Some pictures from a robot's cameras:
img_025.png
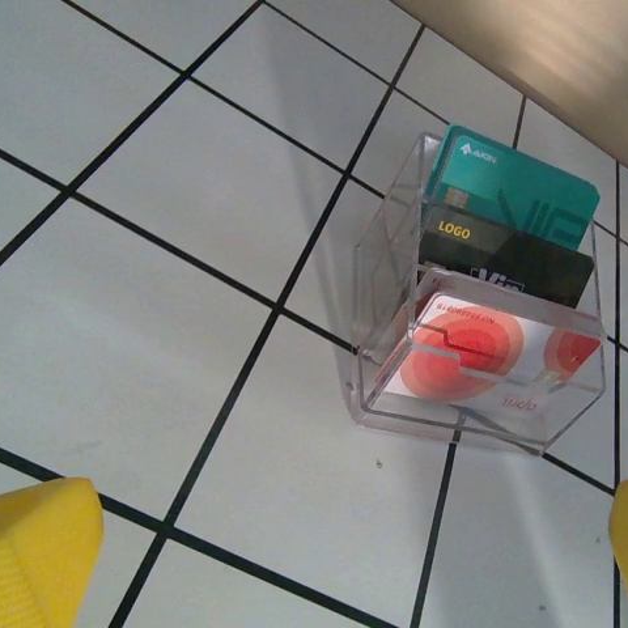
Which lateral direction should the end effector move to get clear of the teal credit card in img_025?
Left

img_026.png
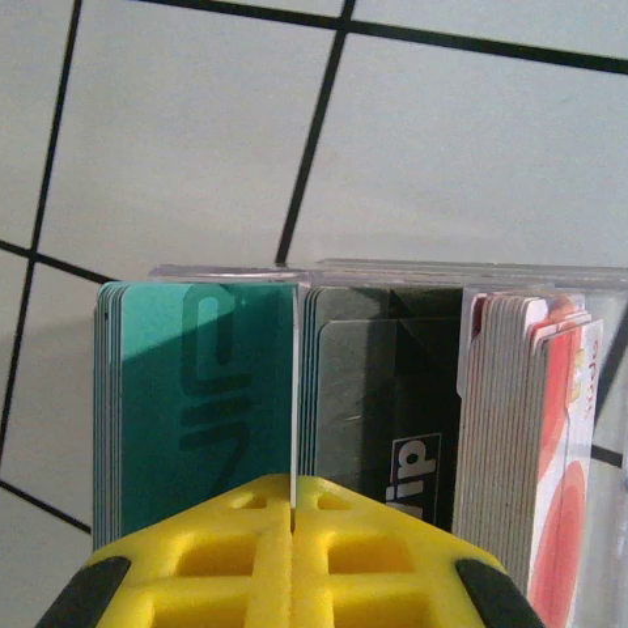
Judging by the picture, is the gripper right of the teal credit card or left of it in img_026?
Right

